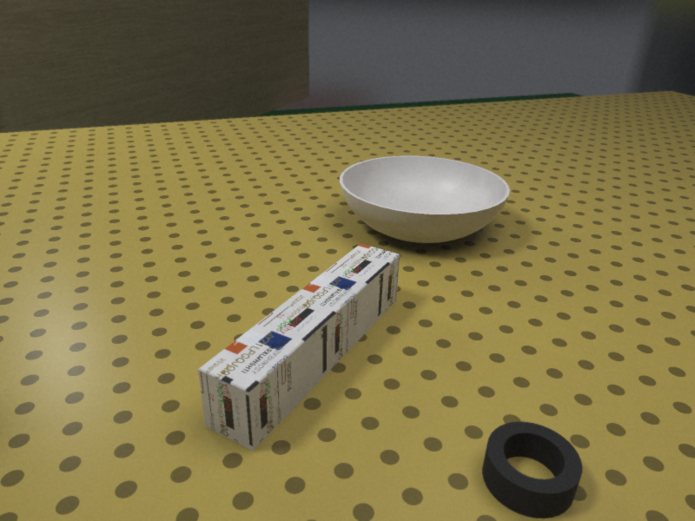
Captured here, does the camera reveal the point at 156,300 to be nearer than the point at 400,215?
Yes

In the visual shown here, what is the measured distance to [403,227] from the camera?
0.518m

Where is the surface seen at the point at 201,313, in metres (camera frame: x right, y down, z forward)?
(-0.118, 0.043, 0.444)

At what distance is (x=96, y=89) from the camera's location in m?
3.272

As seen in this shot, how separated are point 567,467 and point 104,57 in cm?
361.5

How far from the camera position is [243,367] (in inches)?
12.36

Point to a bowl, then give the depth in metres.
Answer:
(423, 194), 0.652 metres

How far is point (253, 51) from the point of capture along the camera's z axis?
14.889ft

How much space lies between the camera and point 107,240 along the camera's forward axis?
0.553 meters

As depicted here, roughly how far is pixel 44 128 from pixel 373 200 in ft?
9.890

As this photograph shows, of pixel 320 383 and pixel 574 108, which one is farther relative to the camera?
pixel 574 108

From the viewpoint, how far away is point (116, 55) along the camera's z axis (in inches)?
131.61

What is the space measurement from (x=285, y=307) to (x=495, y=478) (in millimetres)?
167

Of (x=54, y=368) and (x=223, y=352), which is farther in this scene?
(x=54, y=368)

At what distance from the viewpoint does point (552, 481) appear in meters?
0.282

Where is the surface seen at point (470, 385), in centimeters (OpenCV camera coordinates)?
(8.4, 8.6, 37.4)

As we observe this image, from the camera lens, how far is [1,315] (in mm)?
433

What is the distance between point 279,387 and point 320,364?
0.047 m
